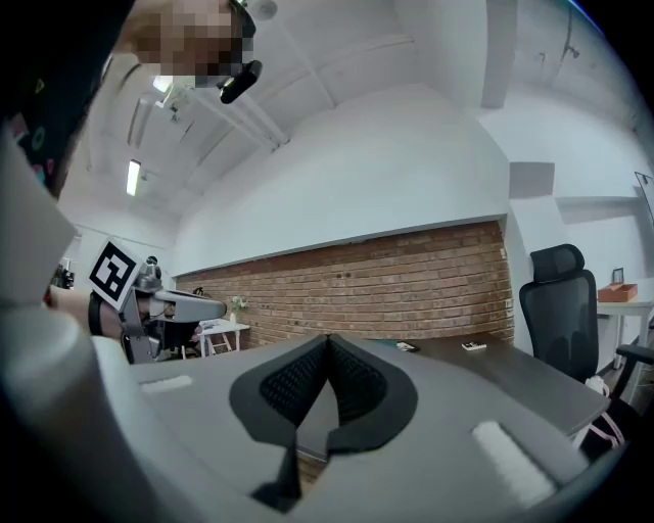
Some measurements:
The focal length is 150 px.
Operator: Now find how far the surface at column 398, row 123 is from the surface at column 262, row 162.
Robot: 1596 millimeters or so.
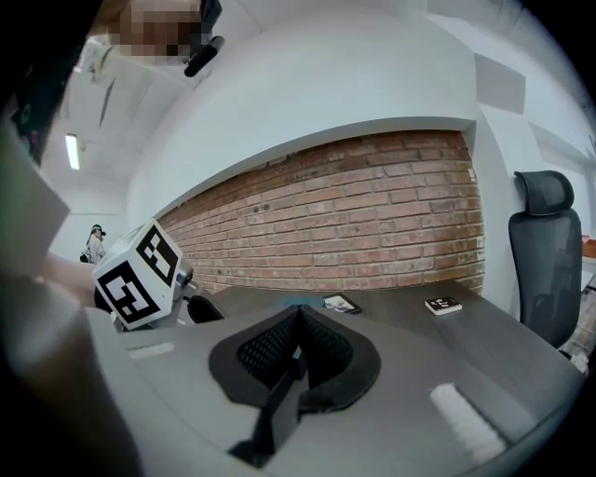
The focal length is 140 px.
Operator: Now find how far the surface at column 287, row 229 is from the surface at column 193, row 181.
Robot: 736 millimeters or so.
